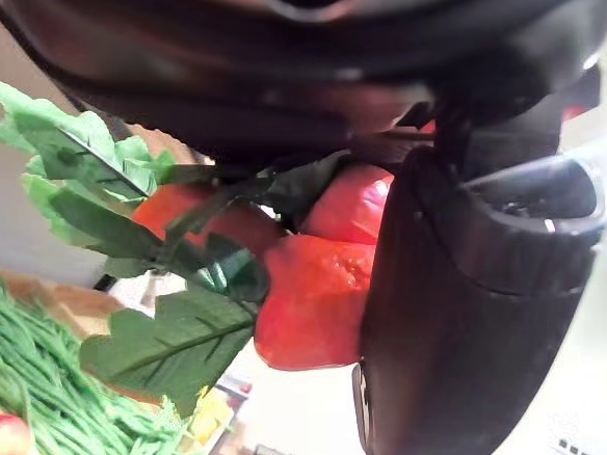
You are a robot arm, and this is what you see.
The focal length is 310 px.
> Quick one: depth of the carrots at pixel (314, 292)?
Approx. 7.8 centimetres
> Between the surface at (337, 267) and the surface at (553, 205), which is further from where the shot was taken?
The surface at (337, 267)
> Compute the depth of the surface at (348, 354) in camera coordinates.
Approx. 7.7 centimetres
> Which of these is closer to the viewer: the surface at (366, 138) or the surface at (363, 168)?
The surface at (366, 138)
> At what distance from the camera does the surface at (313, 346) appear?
Approx. 7.7 centimetres
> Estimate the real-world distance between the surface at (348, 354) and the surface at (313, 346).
Approx. 0.9 centimetres
